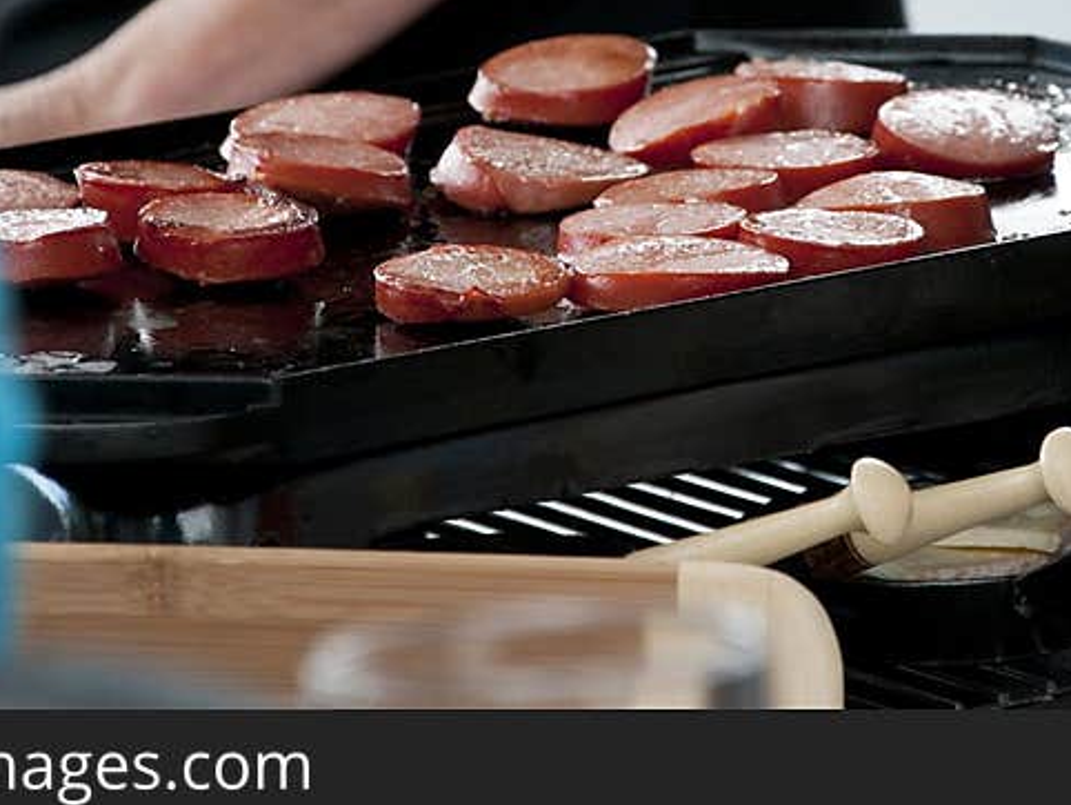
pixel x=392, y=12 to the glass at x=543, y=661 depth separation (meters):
0.8
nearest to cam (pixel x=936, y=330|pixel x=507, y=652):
pixel x=507, y=652
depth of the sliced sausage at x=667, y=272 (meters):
1.3
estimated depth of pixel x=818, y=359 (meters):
1.2
